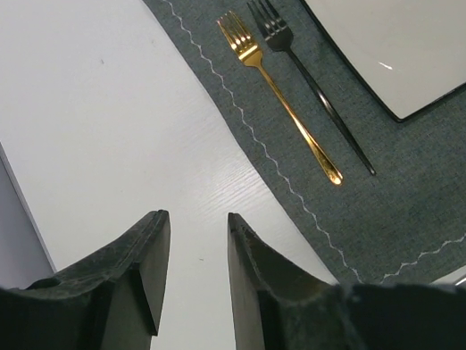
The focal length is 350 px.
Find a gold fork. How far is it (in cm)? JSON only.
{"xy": [242, 42], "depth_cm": 37.5}
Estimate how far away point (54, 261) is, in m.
0.46
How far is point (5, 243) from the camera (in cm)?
47.2
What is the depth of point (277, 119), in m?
0.37
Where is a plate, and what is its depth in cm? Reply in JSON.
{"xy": [406, 21], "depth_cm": 32.1}
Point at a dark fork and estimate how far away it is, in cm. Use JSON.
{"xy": [273, 28], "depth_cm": 36.6}
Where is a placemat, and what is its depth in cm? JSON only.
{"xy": [412, 222], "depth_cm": 32.6}
